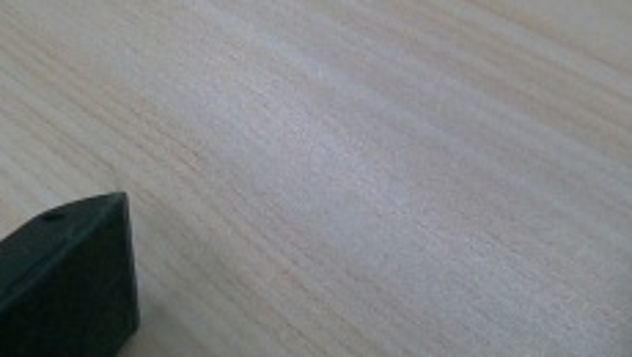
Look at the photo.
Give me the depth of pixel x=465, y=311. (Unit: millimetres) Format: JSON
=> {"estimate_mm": 96}
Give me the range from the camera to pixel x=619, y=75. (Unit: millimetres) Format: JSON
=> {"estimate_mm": 113}
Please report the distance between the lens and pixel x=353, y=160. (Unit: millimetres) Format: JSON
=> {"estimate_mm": 110}
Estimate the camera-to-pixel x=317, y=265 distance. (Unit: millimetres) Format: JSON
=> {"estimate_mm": 101}
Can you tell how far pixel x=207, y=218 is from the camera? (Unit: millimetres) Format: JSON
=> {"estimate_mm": 107}
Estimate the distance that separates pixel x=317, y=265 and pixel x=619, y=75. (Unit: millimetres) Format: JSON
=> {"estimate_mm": 70}
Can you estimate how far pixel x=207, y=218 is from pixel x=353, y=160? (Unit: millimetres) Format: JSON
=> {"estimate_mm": 28}
